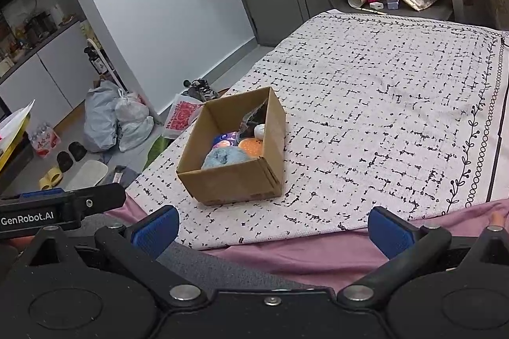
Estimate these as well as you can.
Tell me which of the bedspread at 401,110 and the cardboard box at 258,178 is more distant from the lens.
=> The bedspread is further.
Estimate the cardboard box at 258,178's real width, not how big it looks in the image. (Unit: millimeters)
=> It measures about 180 millimeters.
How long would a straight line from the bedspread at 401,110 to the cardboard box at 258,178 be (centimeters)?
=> I get 29.7 centimeters.
